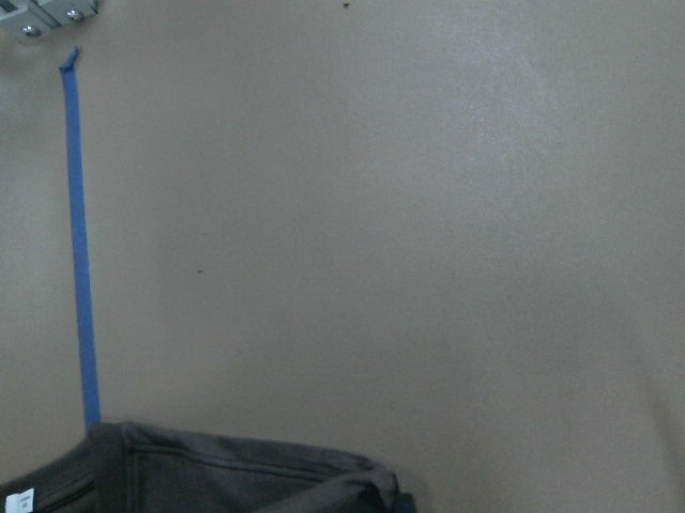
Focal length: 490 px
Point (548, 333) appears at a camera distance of 23.7cm.
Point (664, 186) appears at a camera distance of 23.9cm.
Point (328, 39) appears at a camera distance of 29.6cm.
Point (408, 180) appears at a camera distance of 26.7cm.
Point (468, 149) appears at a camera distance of 26.4cm.
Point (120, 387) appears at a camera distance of 27.8cm.
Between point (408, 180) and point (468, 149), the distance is 3.5cm.
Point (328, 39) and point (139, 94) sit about 12.6cm from each other.
